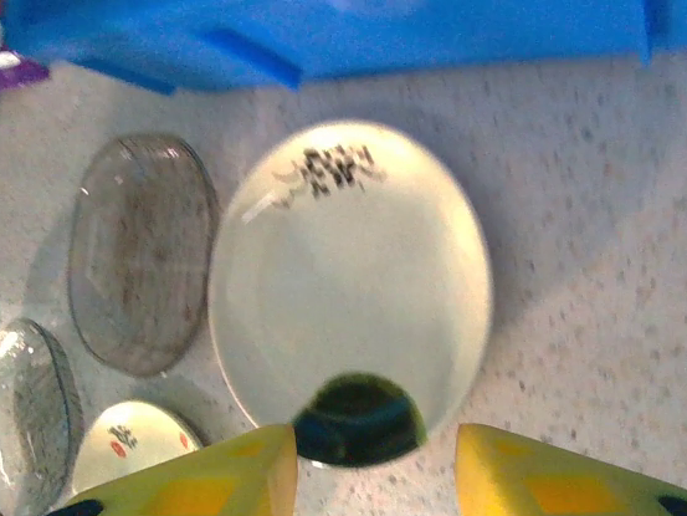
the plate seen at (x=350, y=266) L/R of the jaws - Left.
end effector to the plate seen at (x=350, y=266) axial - 137 mm.
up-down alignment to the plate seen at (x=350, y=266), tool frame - Down by 28 mm.
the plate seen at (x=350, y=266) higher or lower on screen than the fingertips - Higher.
